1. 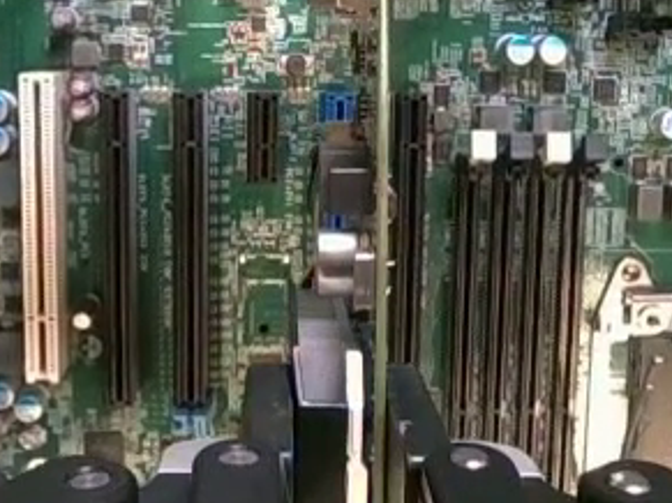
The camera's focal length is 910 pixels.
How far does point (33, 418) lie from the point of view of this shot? Maybe 259 mm.
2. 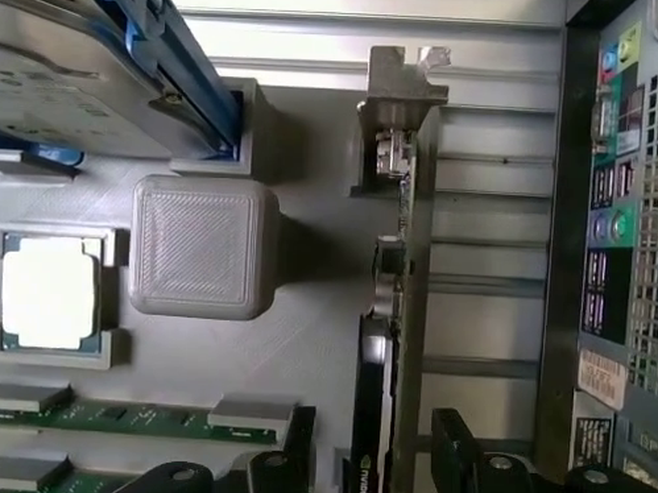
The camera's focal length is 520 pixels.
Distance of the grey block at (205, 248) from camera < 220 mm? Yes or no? yes
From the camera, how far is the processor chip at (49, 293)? Depth: 233 mm.
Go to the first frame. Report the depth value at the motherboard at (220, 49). 250 mm from the camera.
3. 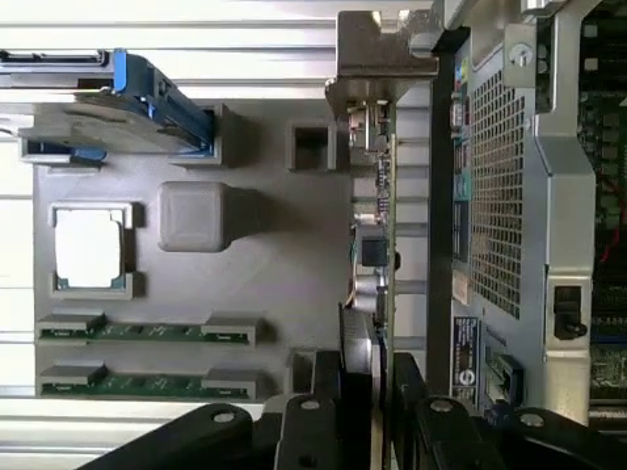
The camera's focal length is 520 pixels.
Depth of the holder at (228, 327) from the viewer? 333 mm from the camera.
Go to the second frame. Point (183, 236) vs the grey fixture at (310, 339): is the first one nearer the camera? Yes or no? yes
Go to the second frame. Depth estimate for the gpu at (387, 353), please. The gpu at (387, 353) sits about 169 mm away.
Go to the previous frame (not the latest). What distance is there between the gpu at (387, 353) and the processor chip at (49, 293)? They're about 160 mm apart.
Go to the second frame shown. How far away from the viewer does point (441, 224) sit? Estimated at 250 mm.
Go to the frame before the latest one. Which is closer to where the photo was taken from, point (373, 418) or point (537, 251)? Point (373, 418).
